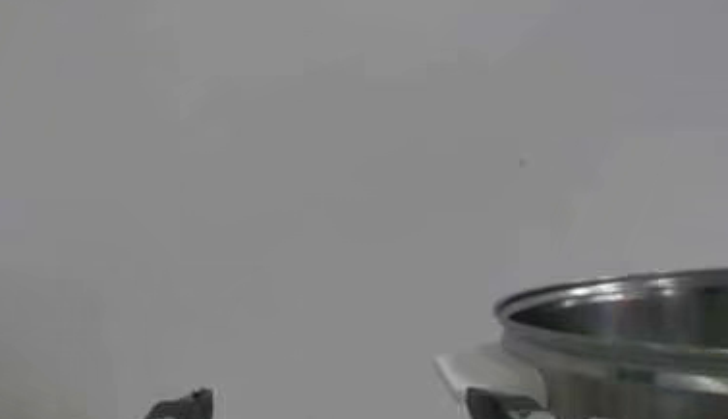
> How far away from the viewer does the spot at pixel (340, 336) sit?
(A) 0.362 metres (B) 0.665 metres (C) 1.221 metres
B
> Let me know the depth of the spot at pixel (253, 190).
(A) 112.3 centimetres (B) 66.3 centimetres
B
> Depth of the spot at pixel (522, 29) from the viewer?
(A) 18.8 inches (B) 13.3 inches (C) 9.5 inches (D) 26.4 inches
D
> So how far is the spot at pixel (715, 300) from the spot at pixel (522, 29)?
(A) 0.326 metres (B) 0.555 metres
A
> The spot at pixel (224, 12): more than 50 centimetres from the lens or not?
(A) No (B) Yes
B
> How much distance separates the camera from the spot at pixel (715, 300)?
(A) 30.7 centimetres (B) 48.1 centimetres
B
